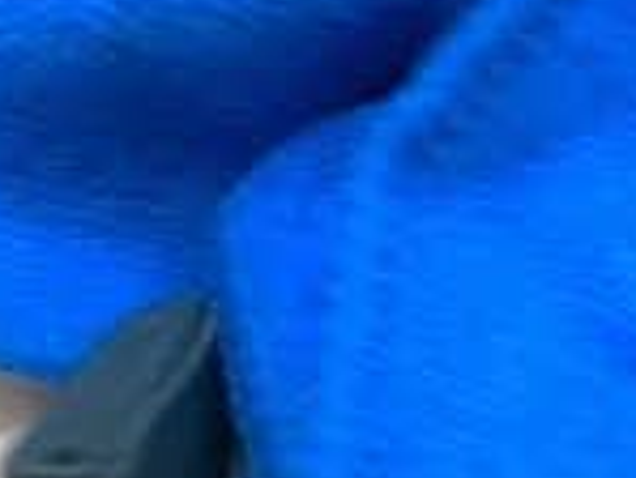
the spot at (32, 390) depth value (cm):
11.2
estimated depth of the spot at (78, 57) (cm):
8.2
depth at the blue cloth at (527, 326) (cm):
8.5
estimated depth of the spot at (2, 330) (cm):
8.8
